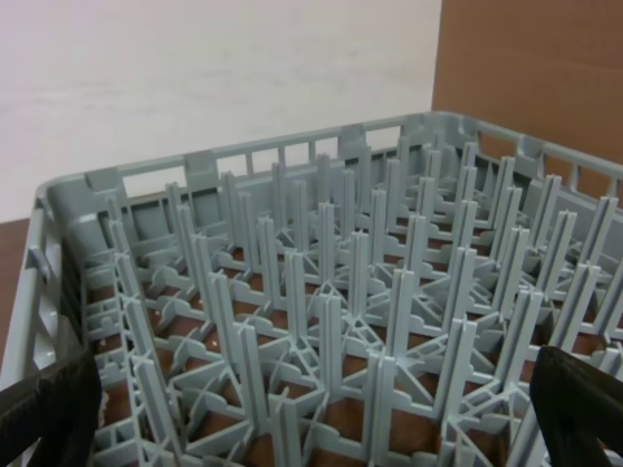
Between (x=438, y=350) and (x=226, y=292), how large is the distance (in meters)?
0.158

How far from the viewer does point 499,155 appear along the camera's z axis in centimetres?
49.9

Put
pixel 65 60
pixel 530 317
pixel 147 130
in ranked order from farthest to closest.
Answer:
1. pixel 147 130
2. pixel 65 60
3. pixel 530 317

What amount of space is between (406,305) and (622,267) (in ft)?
0.582

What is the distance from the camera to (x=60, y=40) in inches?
18.57

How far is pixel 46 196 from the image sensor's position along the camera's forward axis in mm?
367

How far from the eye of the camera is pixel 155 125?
1.808ft

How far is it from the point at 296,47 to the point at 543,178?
0.362 m

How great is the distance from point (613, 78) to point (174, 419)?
505 mm

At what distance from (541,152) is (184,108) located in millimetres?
433

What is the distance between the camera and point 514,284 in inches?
13.00

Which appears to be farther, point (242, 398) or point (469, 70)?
point (469, 70)

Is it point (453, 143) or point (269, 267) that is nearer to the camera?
point (269, 267)

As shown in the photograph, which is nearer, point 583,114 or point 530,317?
point 530,317

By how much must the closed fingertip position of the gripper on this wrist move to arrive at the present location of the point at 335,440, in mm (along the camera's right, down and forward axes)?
(13, 87, 151)

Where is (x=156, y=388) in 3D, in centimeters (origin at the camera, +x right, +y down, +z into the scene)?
(-7.9, 7.9, 21.5)

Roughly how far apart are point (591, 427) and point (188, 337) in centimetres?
28.5

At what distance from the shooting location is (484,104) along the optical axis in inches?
23.45

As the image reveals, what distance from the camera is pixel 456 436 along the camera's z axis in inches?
9.73

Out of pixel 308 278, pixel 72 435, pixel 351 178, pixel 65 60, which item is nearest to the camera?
pixel 72 435

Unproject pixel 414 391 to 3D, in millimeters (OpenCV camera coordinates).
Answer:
(68, 104, 275)

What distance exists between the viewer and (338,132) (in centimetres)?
49.0

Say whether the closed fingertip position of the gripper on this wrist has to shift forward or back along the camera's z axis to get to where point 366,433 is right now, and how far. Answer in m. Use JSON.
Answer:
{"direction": "forward", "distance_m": 0.140}

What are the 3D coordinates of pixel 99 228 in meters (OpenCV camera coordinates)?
(-0.212, -0.005, 0.424)

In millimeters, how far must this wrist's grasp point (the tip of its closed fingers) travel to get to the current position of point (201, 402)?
197

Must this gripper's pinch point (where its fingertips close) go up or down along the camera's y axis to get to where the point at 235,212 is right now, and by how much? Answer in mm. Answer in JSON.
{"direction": "up", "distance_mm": 57}

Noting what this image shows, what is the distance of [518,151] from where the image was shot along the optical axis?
45.5 centimetres
